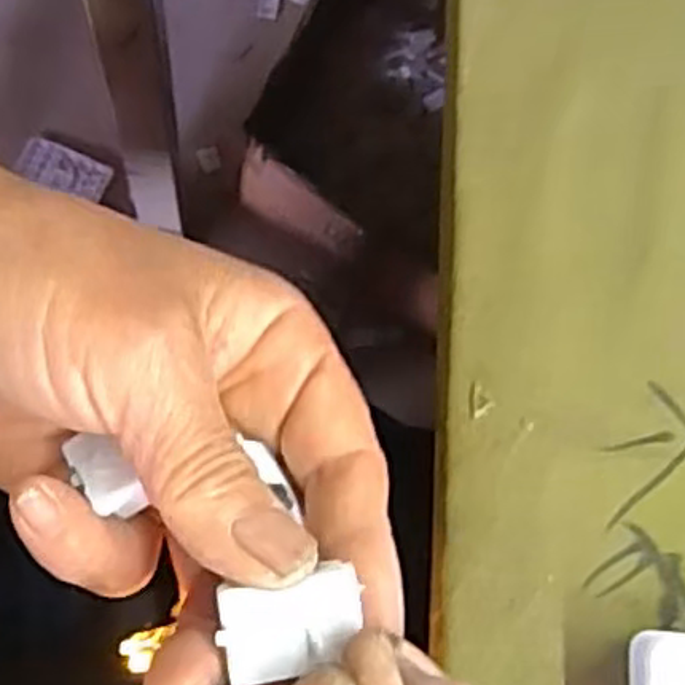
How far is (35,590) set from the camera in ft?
0.981

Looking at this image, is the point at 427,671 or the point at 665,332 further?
the point at 665,332

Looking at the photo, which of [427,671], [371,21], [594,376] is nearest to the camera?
[427,671]

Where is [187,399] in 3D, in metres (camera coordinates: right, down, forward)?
(-0.030, 0.011, 0.194)

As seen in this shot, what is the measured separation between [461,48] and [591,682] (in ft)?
0.552

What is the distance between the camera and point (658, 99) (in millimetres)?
275

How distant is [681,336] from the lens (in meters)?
0.262

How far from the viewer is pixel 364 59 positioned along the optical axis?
3.317 feet

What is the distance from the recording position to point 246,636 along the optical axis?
7.48 inches

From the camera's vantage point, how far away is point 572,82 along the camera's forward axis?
27.4 cm

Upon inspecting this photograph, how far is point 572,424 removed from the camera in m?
0.254

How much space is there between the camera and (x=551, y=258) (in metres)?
0.265

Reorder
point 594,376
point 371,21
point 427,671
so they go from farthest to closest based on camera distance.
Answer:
point 371,21 > point 594,376 > point 427,671

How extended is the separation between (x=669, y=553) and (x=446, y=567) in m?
0.057

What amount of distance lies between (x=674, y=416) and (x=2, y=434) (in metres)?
0.164

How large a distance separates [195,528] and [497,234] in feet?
0.391

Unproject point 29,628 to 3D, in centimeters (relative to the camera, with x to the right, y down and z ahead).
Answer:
(-9.3, 8.5, 29.5)

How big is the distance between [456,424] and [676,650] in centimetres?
7.2

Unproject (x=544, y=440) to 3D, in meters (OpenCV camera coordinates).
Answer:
(0.050, 0.025, 0.252)

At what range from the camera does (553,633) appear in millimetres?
242

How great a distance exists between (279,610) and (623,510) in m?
0.103
